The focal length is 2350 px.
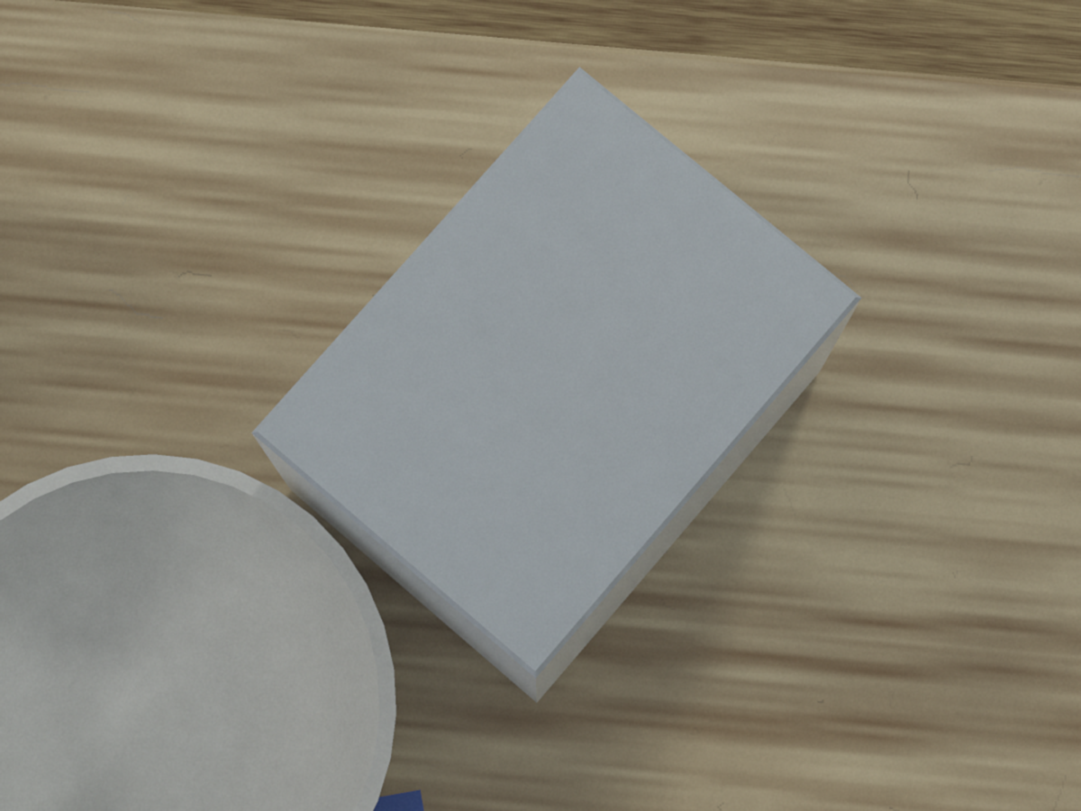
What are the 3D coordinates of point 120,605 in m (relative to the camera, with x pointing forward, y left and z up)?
(0.456, 0.081, -0.039)

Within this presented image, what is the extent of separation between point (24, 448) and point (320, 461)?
93 millimetres

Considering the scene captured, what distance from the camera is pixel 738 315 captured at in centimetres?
40.4

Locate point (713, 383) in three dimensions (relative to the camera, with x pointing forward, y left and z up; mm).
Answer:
(402, -30, 4)

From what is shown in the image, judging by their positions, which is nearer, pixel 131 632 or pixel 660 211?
pixel 660 211

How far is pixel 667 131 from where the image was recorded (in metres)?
0.478

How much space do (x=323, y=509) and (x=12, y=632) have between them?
0.219ft

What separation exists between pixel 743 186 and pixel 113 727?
16.4 centimetres

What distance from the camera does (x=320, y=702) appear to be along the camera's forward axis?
17.64 inches

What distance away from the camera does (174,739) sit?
45.1 cm

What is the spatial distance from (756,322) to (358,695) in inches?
4.12

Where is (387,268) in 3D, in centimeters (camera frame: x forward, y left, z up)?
(47.3, 3.1, 2.8)

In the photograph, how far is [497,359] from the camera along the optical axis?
1.322 ft

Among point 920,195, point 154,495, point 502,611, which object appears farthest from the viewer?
point 920,195

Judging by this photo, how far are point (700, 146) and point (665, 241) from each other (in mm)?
75

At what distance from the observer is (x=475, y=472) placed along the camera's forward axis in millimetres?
399

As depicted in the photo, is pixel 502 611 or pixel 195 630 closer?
pixel 502 611

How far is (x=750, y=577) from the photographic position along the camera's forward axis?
461 mm

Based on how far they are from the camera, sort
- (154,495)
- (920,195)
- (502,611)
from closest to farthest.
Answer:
(502,611) → (154,495) → (920,195)

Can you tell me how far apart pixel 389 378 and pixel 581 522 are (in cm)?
4.1

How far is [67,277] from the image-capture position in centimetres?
47.2

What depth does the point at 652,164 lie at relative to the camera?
1.344 feet

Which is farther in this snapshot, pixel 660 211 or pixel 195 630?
pixel 195 630
